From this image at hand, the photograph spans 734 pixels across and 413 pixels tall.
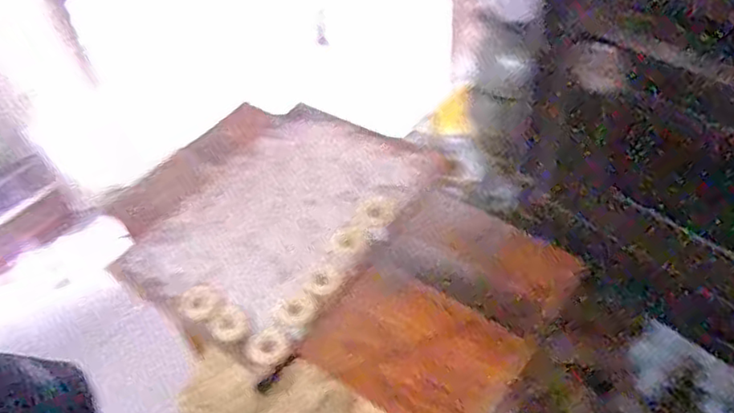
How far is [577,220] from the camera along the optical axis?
3.721 ft

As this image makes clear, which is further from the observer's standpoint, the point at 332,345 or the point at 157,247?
the point at 157,247

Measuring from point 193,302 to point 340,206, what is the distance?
34.3 centimetres

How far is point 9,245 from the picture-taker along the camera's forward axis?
182.5 centimetres

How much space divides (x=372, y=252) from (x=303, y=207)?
176 mm

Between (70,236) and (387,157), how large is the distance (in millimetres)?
1174

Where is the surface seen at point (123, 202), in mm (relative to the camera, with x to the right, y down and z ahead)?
(-547, -8, 1450)

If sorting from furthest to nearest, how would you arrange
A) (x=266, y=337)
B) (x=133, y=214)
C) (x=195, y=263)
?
(x=133, y=214), (x=195, y=263), (x=266, y=337)

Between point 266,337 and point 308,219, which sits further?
point 308,219

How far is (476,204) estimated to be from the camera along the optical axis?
4.621 feet

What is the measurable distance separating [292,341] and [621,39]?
2.365 feet

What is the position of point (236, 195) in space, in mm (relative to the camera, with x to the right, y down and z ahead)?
(-269, -22, 1328)

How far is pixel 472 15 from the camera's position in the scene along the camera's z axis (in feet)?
5.352

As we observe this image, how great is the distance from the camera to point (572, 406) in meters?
1.523

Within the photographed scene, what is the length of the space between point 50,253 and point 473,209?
1.381 meters

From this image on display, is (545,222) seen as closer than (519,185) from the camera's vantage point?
Yes

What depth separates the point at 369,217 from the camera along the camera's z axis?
1.302m

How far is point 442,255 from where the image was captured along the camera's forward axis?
3.976ft

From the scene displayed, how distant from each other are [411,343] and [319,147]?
1.577ft

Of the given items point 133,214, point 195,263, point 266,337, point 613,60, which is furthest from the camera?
point 133,214

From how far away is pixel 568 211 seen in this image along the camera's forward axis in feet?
3.778

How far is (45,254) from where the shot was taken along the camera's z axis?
1.999 meters

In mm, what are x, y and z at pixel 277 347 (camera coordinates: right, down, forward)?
(-154, 243, 1112)
